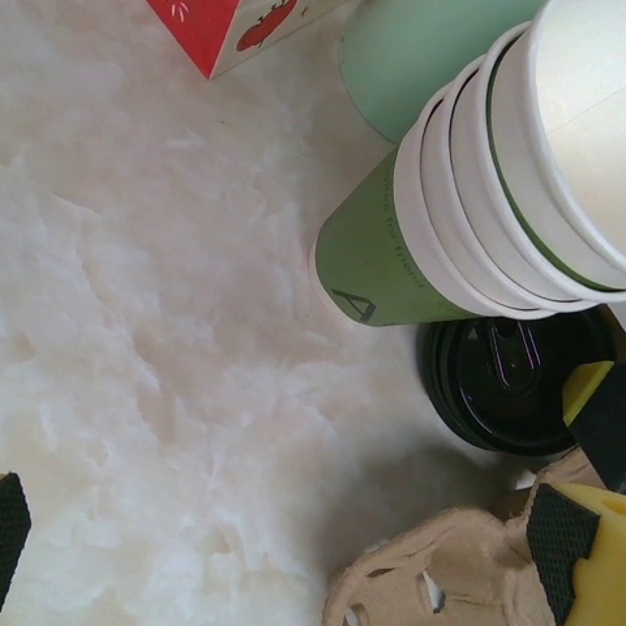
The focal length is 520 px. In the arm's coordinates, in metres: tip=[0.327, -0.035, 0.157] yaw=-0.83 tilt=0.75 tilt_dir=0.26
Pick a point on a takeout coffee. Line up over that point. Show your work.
Takeout coffee: at (401, 261)
Where the gripper would land: (144, 453)
Gap right in the picture ≈ 0.072 m
Gap up in the picture ≈ 0.071 m
Picture right, in the arm's axes = (cos(yaw), sin(yaw)) = (cos(-0.83), sin(-0.83)) = (0.675, -0.738)
Picture up, in the arm's axes = (-sin(yaw), cos(yaw)) = (0.738, 0.675)
Move = gap right · picture right + gap up · picture up = 0.072 · (0.675, -0.738) + 0.071 · (0.738, 0.675) = (0.101, -0.005) m
Target = tip + move = (0.327, -0.035) + (0.101, -0.005) = (0.428, -0.040) m
Length of the move = √(0.101² + (-0.005)²) = 0.101 m
Already lined up (within 0.02 m)? 0.101 ≥ 0.02, so no
